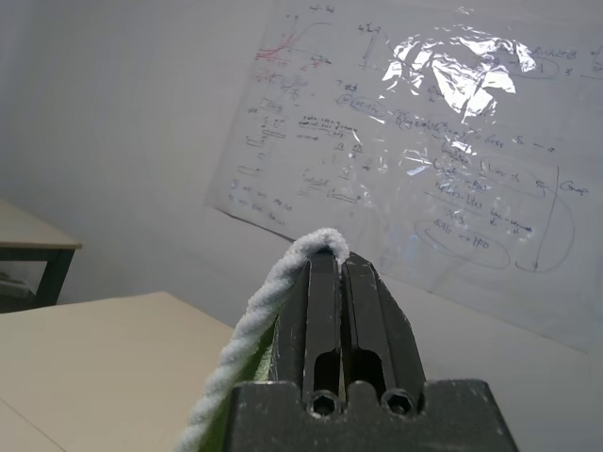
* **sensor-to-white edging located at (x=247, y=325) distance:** 13 centimetres
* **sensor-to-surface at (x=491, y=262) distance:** 111 centimetres
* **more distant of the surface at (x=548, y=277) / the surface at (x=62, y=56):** The surface at (x=62, y=56)
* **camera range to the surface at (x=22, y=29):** 181 centimetres
